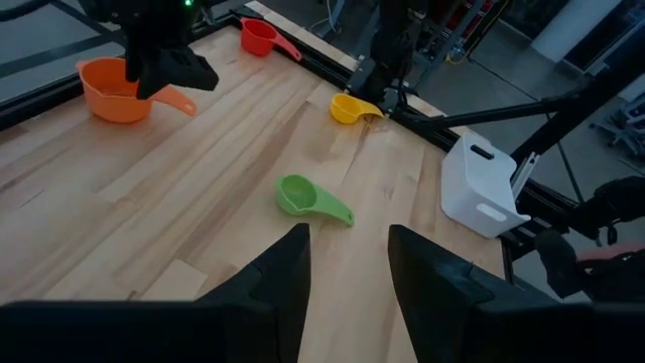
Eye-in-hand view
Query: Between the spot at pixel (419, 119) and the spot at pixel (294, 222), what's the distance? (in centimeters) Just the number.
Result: 44.6
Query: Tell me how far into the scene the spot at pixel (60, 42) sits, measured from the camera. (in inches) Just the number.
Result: 65.2
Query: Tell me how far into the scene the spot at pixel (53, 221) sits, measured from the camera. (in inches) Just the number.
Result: 13.4
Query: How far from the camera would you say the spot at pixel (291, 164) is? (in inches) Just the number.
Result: 21.1
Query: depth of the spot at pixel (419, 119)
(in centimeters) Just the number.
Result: 76.0
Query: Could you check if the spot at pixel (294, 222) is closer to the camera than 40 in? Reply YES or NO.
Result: YES
